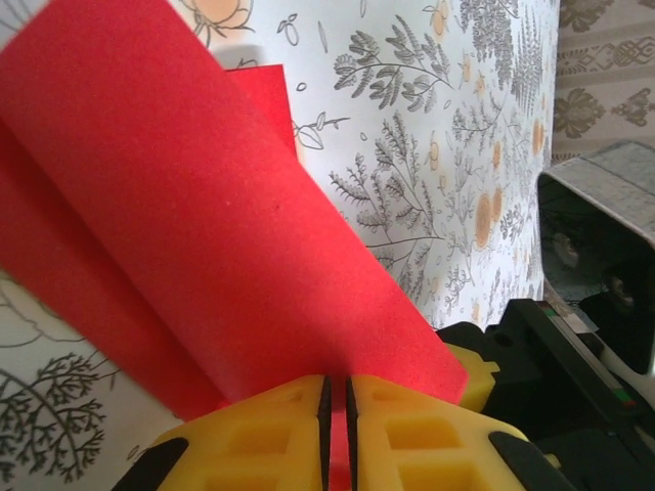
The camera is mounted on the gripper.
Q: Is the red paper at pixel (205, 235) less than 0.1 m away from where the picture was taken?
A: yes
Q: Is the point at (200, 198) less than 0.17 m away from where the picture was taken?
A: yes
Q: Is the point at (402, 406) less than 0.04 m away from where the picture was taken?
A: no
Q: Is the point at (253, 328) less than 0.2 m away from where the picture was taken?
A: yes
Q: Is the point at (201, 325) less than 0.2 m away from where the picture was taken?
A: yes
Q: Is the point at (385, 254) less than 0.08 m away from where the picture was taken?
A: no
